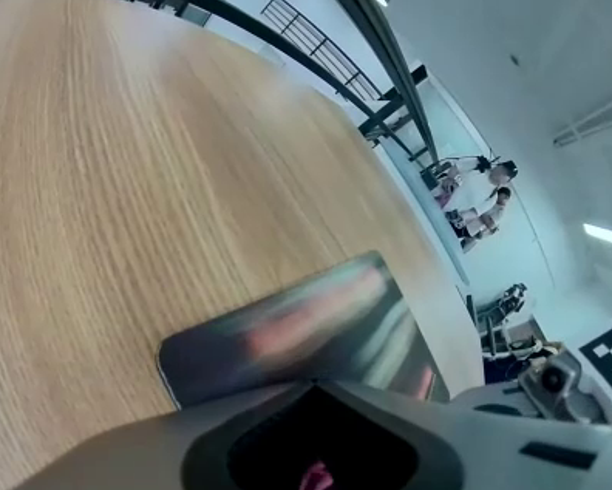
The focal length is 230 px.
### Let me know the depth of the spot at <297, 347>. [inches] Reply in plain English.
From the viewpoint of this photo, the spot at <297, 347> is 4.4 inches away.

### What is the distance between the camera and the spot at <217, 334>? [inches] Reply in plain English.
The spot at <217, 334> lies at roughly 3.4 inches from the camera.

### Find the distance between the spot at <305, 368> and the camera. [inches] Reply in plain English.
The camera sees the spot at <305, 368> at a depth of 4.2 inches.

